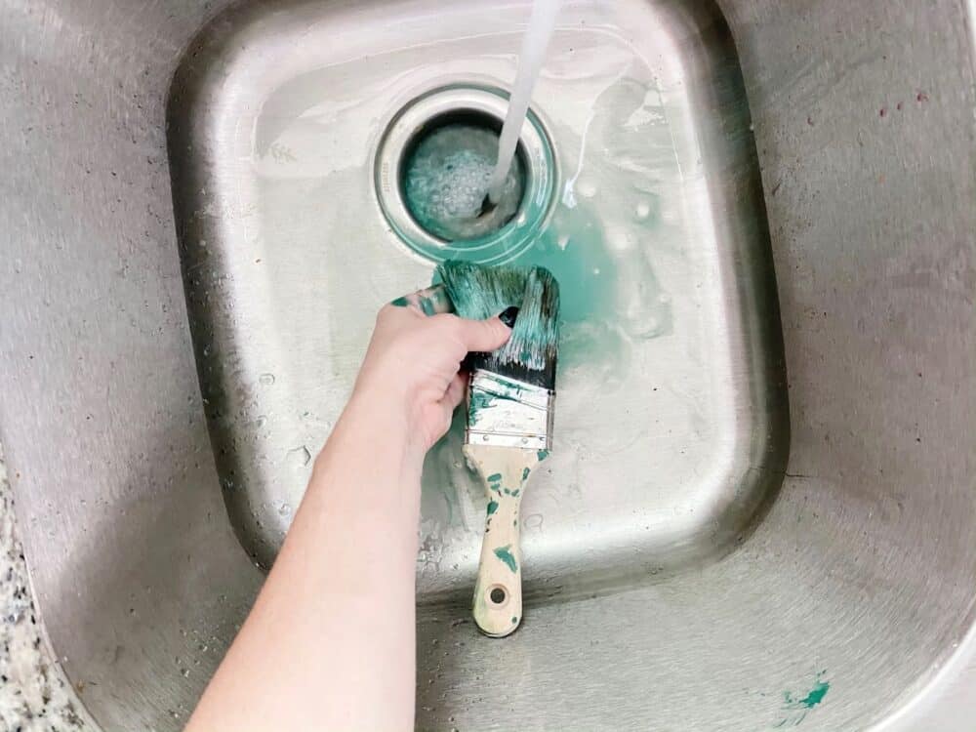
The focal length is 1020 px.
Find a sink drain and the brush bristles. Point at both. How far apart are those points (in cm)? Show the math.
Sink drain: at (459, 175), depth ≈ 61.1 cm
Brush bristles: at (528, 322), depth ≈ 55.1 cm
Gap in the image plane ≈ 9.9 cm
Depth gap = 61.1 - 55.1 = 6.0 cm
Total distance = √(gap in the image plane² + depth gap²) = √(9.9² + 6.0²) = 11.6 cm
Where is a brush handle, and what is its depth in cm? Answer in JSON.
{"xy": [501, 535], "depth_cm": 55.2}
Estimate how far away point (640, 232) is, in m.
0.604
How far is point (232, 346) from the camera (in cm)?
60.4
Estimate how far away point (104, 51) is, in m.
0.548
